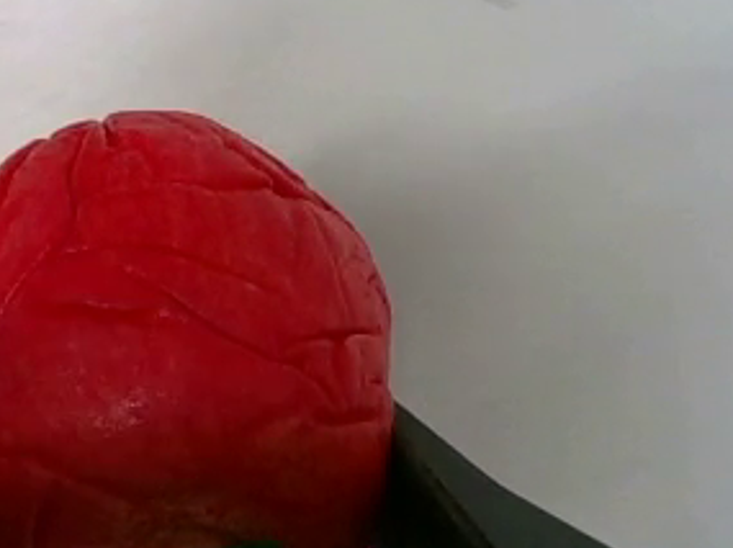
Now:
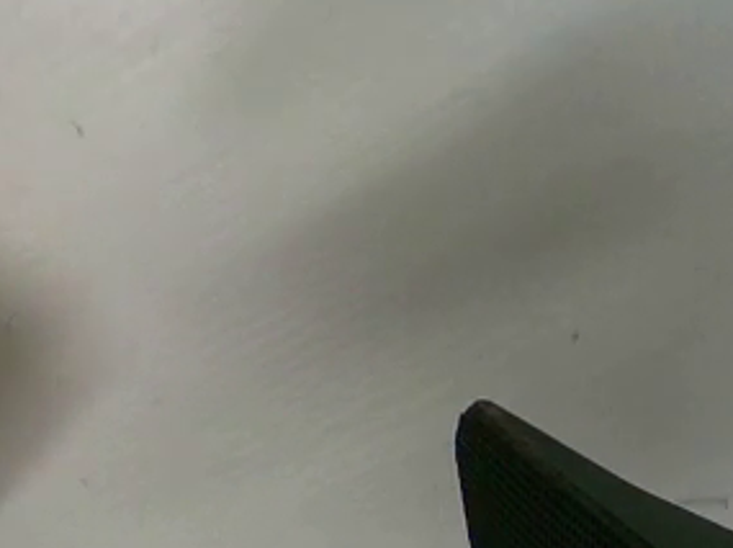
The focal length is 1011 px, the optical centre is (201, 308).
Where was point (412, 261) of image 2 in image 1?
hidden
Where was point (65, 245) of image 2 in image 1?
hidden
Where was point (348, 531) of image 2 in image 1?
out of view
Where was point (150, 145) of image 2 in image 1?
hidden
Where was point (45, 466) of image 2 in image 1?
out of view
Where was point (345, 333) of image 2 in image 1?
hidden
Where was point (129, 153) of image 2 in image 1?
hidden
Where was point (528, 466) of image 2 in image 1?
on the gripper
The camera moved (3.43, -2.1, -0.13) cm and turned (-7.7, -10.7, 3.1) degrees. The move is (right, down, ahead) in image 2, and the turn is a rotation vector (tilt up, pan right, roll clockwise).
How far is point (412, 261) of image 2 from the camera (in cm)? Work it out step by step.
Match in image 1: hidden, so can't triangulate
Depth by eye: about 25.7 cm
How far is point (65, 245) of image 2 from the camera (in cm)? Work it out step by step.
Match in image 1: hidden, so can't triangulate
Depth by eye: about 27.4 cm
